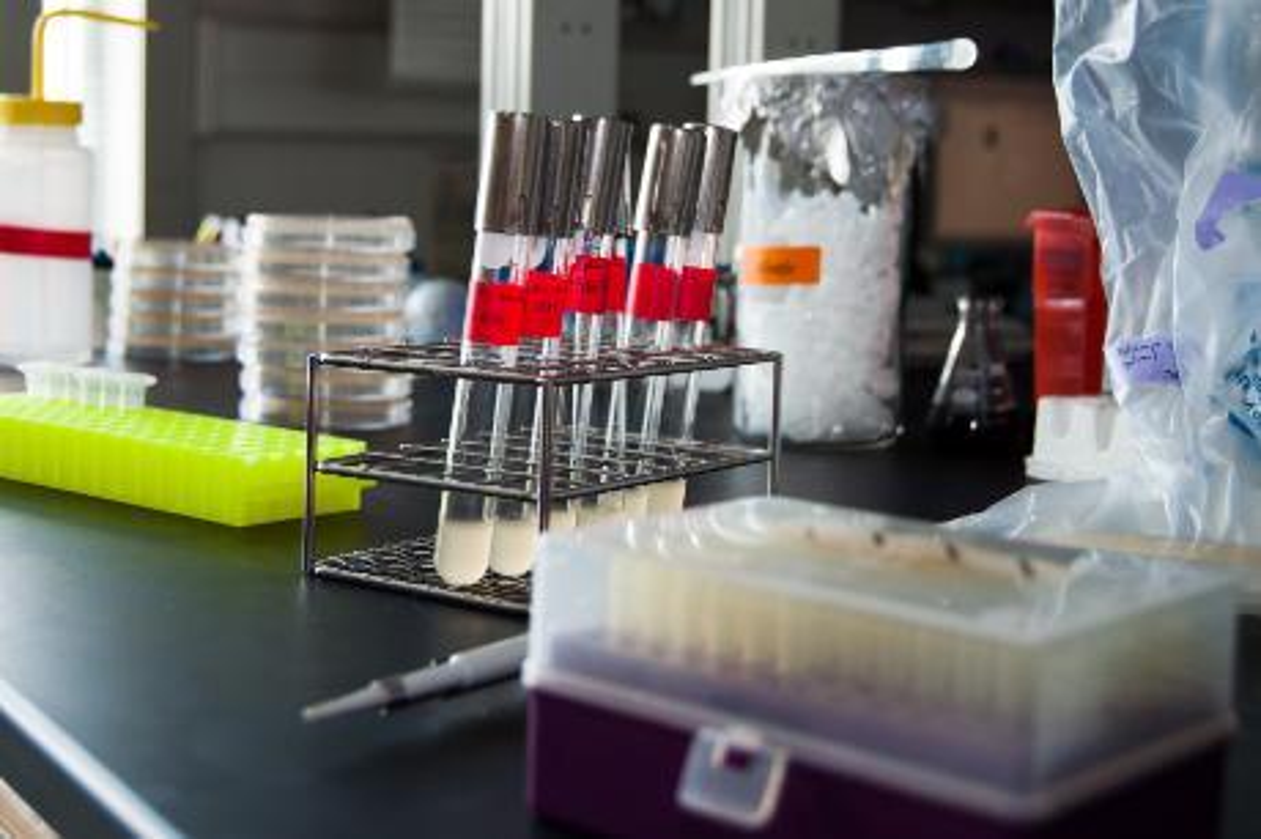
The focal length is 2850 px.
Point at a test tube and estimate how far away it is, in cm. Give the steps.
Location: (489, 333)
Edge pixels: (456, 585), (522, 113)
Apparent size = √((522 - 456)² + (585 - 113)²) = 477 px
Actual size ≈ 15.4 cm
Depth = focal length · actual size / apparent size = 2850 · 15.4 / 477 = 92.0 cm
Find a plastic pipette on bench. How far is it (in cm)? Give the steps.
Location: (431, 681)
Edge pixels: (302, 716), (524, 653)
Apparent size = √((524 - 302)² + (716 - 653)²) = 231 px
Actual size ≈ 6.6 cm
Depth = focal length · actual size / apparent size = 2850 · 6.6 / 231 = 81.4 cm
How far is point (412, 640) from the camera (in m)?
0.88
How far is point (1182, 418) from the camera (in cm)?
98.2
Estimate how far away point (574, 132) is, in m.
0.93
